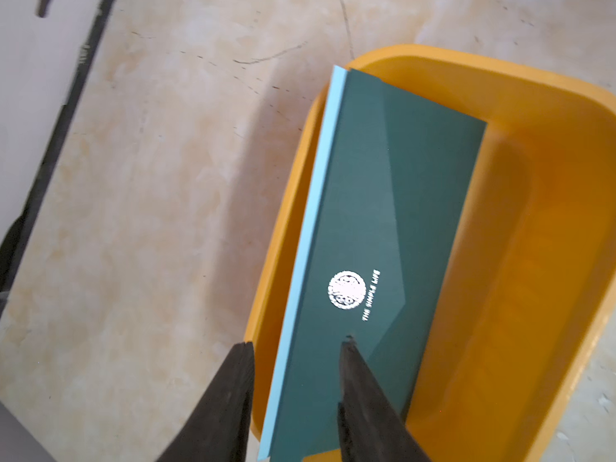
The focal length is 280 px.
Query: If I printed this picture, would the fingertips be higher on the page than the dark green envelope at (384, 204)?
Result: no
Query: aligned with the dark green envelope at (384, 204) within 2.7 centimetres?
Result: no
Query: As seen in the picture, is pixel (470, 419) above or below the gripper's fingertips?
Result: below
